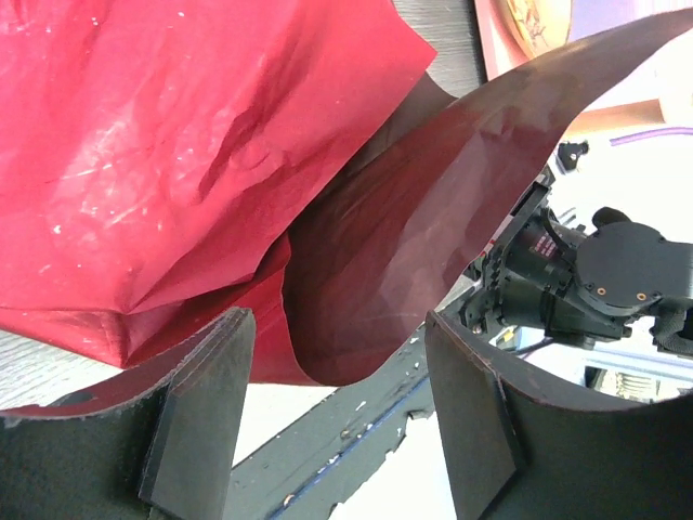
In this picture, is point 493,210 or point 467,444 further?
point 493,210

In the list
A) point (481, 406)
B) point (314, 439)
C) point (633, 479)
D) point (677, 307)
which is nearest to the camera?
point (633, 479)

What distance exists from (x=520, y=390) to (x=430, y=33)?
1.500 feet

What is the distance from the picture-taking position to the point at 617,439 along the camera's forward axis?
1.87 inches

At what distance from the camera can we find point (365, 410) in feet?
1.328

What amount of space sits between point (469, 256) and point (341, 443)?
25.6cm

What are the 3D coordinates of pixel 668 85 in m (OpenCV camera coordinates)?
(0.309, -0.171, 0.405)

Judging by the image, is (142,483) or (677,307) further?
(677,307)

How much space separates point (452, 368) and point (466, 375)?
12 millimetres

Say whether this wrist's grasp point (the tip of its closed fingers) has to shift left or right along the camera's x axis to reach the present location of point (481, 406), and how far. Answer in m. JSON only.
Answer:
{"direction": "right", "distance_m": 0.031}

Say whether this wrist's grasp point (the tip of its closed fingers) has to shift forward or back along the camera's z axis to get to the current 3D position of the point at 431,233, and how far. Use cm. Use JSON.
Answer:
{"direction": "forward", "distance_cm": 5.6}

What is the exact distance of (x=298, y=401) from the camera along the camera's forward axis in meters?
0.348

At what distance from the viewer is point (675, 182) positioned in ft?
2.136

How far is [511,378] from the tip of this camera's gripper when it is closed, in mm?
76

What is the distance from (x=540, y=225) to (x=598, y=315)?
87 millimetres

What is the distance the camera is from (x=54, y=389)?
22.8cm

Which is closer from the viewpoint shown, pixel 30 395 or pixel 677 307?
pixel 30 395

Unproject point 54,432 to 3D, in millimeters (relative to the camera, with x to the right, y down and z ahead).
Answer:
(-33, 19, 47)

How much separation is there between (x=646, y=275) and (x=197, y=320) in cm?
30.3

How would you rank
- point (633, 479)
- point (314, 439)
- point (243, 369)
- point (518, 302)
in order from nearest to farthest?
point (633, 479) < point (243, 369) < point (314, 439) < point (518, 302)

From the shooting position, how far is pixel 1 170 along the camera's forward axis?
0.667 ft

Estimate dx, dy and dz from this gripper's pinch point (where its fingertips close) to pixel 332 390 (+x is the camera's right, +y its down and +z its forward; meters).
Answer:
(-0.010, 0.095, 0.227)

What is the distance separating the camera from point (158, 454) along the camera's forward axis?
2.86 inches

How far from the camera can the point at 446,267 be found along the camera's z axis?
201 mm

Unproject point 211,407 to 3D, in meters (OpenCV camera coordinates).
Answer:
(-0.033, 0.035, 0.102)

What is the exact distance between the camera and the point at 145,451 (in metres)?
0.069

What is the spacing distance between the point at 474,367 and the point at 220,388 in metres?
0.063
